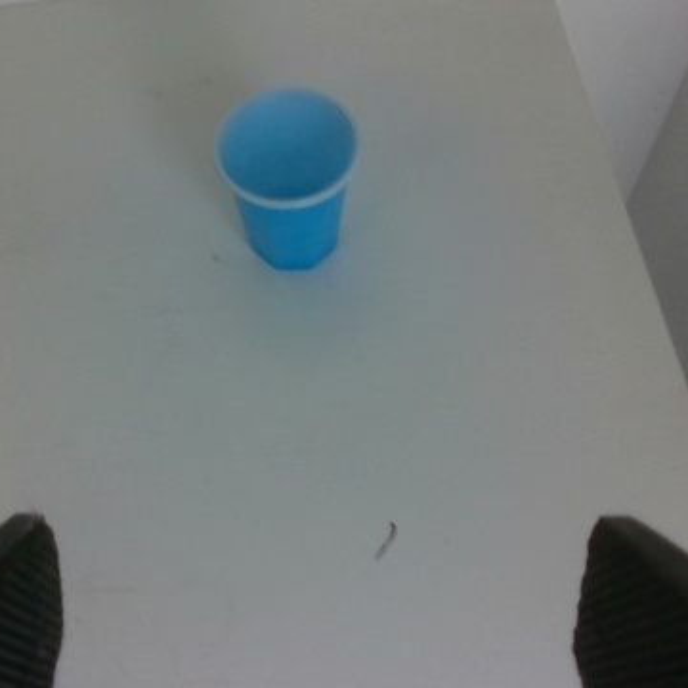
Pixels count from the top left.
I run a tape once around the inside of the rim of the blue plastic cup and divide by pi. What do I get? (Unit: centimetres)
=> 6.4
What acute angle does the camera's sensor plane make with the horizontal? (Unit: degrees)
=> 28
